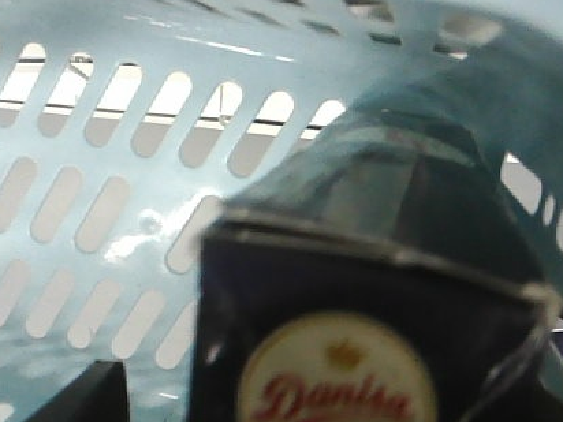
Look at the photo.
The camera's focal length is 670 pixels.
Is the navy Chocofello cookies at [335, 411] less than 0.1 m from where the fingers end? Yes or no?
yes
